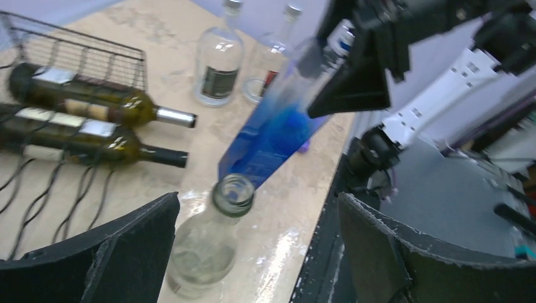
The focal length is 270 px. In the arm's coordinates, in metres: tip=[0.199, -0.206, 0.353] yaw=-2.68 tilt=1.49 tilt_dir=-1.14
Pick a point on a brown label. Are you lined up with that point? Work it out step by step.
Brown label: pixel (81, 108)
Spot straight below the gripper: (211, 273)
Gap right in the image ≈ -0.235 m
Gap up in the image ≈ 0.258 m
Image right, in the arm's axes = (cos(yaw), sin(yaw)) = (cos(-2.68), sin(-2.68)) = (-0.895, -0.445)
Image up, in the arm's axes = (-sin(yaw), cos(yaw)) = (0.445, -0.895)
Move = gap right × image right + gap up × image up = -0.235 × (-0.895, -0.445) + 0.258 × (0.445, -0.895) = (0.325, -0.126) m
New position = tip + move = (0.199, -0.206) + (0.325, -0.126) = (0.524, -0.332) m
Distance to move = √(0.325² + (-0.126)²) = 0.349 m
Lined up (within 0.02 m)? 0.349 ≥ 0.02, so no
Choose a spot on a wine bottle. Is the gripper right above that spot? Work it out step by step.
Wine bottle: pixel (42, 132)
Spot straight below the gripper: (211, 273)
Gap right in the image ≈ -0.257 m
Gap up in the image ≈ 0.189 m
Image right, in the arm's axes = (cos(yaw), sin(yaw)) = (cos(-2.68), sin(-2.68)) = (-0.895, -0.445)
Image up, in the arm's axes = (-sin(yaw), cos(yaw)) = (0.445, -0.895)
Move = gap right × image right + gap up × image up = -0.257 × (-0.895, -0.445) + 0.189 × (0.445, -0.895) = (0.314, -0.055) m
New position = tip + move = (0.199, -0.206) + (0.314, -0.055) = (0.513, -0.261) m
Distance to move = √(0.314² + (-0.055)²) = 0.319 m
Lined up (within 0.02 m)? 0.319 ≥ 0.02, so no
